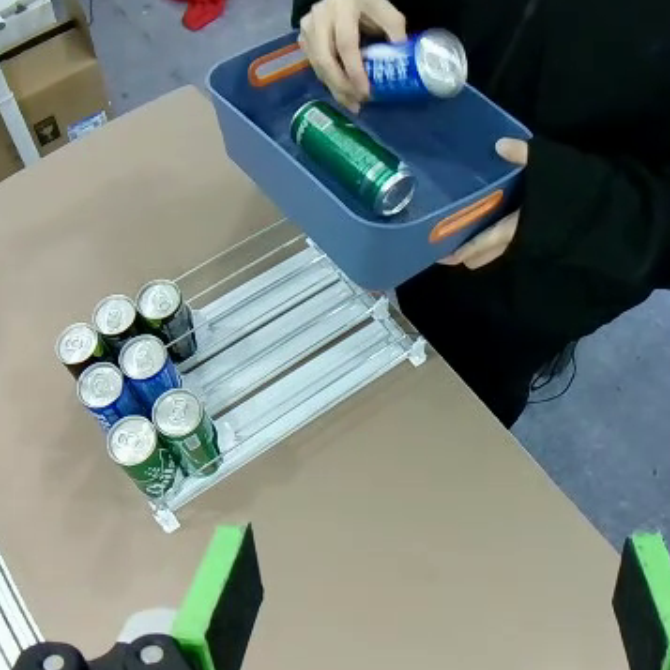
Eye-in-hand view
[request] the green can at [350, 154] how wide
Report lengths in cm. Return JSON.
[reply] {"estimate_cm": 5.1}
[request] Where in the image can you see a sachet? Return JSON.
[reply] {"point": null}
